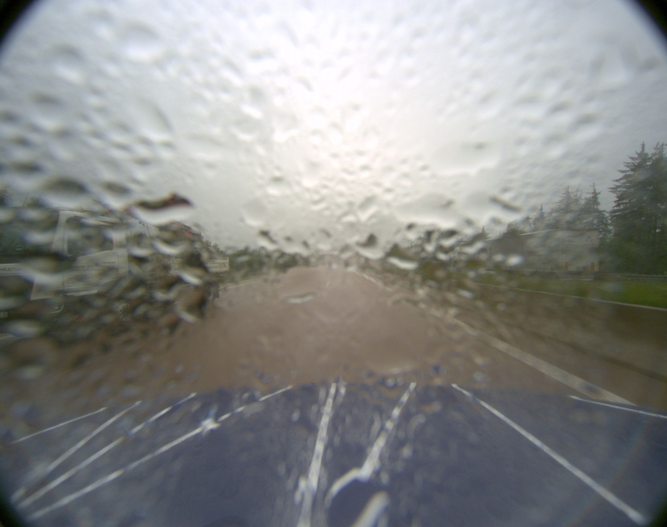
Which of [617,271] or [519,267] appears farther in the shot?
[519,267]

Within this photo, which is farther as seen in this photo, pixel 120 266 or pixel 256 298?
pixel 256 298

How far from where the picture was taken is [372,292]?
1270 centimetres

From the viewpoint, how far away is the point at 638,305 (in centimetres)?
373

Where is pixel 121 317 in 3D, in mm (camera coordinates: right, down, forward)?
(-5248, 1253, 5768)

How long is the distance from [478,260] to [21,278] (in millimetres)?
29079

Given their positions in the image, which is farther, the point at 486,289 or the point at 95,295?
the point at 486,289

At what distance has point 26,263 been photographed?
4.58 m

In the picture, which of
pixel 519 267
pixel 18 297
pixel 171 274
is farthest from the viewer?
pixel 519 267

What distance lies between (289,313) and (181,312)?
4524mm

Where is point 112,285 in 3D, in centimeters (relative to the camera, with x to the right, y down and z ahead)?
(-533, 46, 561)

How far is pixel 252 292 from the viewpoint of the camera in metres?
14.8

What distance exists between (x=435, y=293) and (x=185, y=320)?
9110 mm

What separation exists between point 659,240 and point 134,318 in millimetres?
25200

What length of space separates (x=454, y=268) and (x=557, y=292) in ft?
73.2

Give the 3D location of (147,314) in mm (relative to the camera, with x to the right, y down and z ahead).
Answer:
(-5379, 1376, 6706)

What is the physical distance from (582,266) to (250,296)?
20550 mm

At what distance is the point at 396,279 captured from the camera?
15928mm

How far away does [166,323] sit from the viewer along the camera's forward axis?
724 cm

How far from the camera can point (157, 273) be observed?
23.2 feet

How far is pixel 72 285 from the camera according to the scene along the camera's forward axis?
482cm

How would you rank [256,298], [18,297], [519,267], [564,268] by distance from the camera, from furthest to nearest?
[519,267] > [564,268] > [256,298] > [18,297]

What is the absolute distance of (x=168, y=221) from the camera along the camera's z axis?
934 centimetres
